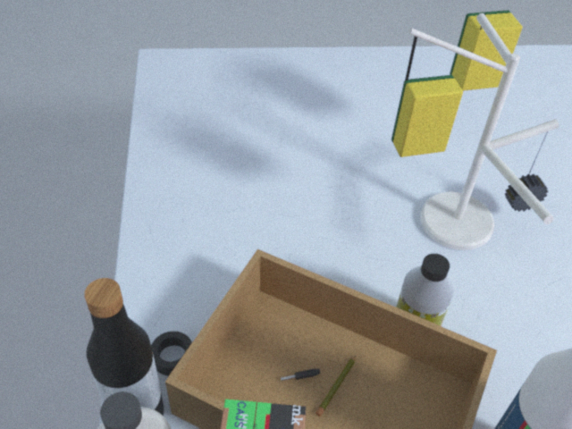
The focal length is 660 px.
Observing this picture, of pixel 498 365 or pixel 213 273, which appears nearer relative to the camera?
pixel 498 365

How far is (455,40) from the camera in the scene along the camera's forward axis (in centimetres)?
264.1

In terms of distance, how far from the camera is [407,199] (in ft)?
3.20

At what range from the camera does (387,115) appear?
110.4 centimetres

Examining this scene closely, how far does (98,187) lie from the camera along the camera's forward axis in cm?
202.4

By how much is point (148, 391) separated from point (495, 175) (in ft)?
2.06

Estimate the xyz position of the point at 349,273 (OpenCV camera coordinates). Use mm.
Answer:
(85, 79, 881)

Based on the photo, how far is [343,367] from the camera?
2.572 feet

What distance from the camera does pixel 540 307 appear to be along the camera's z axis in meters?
0.86

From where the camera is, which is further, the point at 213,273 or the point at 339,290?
the point at 213,273

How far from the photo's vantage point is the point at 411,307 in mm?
750

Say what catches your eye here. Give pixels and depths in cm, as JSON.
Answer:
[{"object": "sponge", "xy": [425, 115], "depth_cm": 73.2}, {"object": "plug", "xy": [303, 374], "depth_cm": 76.7}, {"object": "bottle", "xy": [427, 290], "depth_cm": 73.1}]

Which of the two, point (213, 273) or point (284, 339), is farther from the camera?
point (213, 273)

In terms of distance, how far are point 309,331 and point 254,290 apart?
8.6 cm

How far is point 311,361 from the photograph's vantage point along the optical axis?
0.79 m

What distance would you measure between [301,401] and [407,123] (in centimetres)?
33.6

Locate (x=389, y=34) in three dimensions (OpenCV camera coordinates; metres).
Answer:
(0.415, -0.723, 2.650)

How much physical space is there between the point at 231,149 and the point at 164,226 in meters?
0.18
